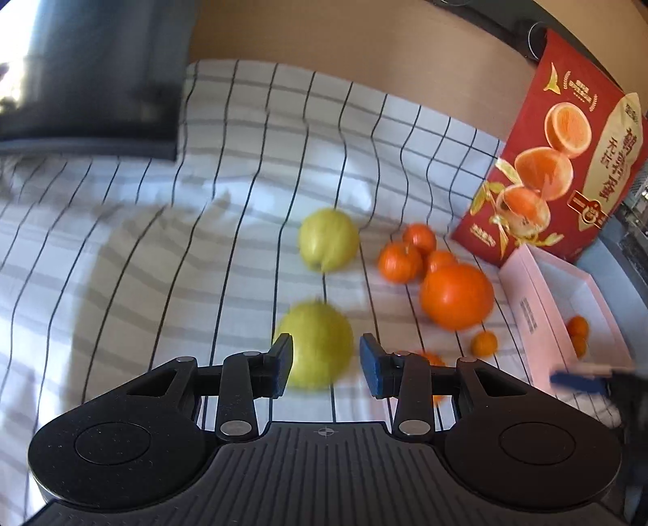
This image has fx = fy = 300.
Comparing point (203, 47) with point (422, 117), the object at greater depth is point (422, 117).
Comparing point (333, 434) with point (214, 193), the object at greater depth is point (214, 193).
Comparing point (204, 315) with point (359, 190), the object at greater depth is point (359, 190).
